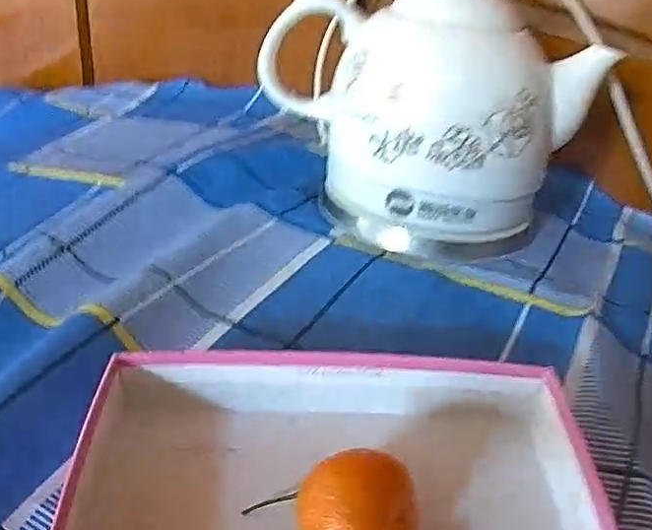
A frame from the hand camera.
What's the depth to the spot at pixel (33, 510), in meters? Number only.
0.202
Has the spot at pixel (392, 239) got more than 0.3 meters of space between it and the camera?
Yes
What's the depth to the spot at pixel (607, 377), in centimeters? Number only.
27.6
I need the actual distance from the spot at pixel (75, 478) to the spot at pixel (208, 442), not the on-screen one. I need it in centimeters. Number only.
6.3
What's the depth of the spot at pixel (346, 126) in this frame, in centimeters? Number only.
38.2
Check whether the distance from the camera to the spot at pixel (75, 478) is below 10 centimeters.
No
